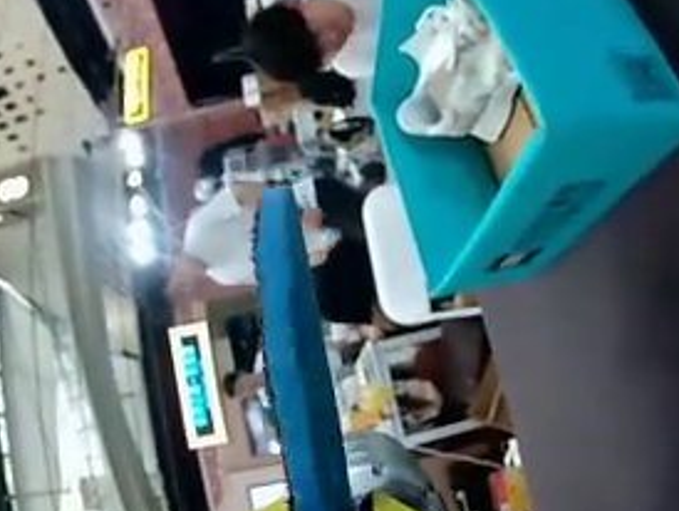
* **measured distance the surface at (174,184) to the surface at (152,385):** 2.7 m
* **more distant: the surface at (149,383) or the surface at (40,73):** the surface at (149,383)
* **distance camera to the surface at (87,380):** 6.0 m
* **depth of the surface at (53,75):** 5.5 m
